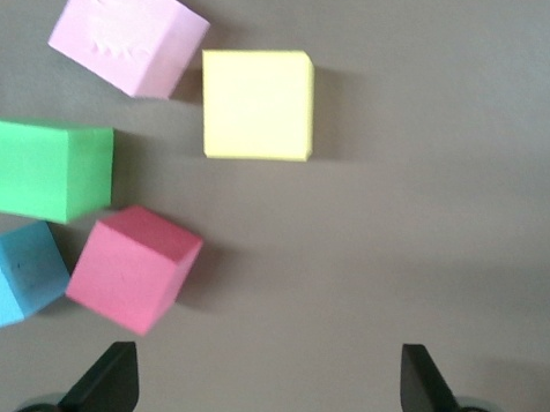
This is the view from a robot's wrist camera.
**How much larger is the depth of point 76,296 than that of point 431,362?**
Around 17.3 centimeters deeper.

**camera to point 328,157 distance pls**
Close to 32.3 centimeters.

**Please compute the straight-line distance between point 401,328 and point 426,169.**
That's roughly 12.4 centimeters.

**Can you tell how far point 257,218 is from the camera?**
Approximately 33.9 centimeters.

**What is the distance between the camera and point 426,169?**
It's 31.5 centimeters away.

